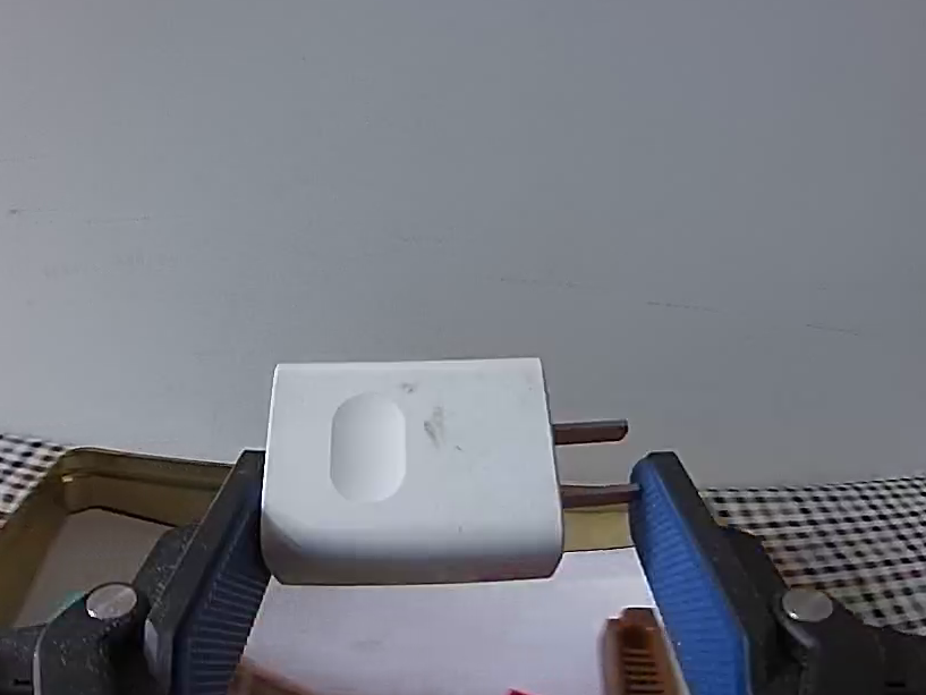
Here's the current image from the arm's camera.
Q1. Depth of the white plug adapter from the viewer, in inches? Use a full sentence.
A1. The distance between the lens and the white plug adapter is 4.1 in.

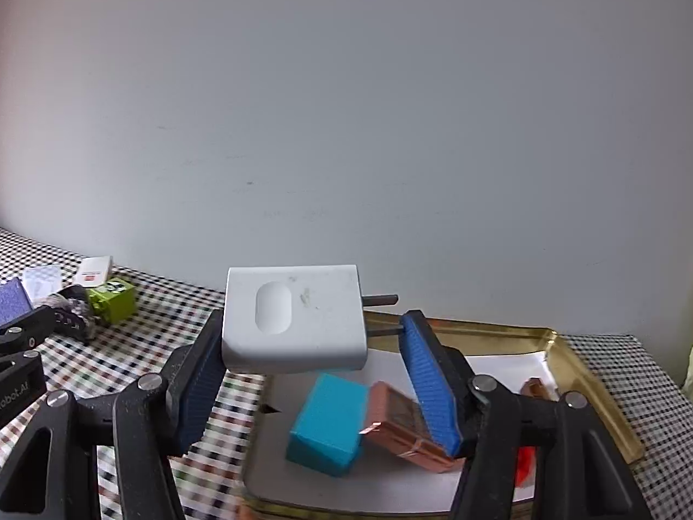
Q2. Depth of the tin from the viewer, in inches? Use a full sentence.
A2. The distance between the lens and the tin is 8.2 in.

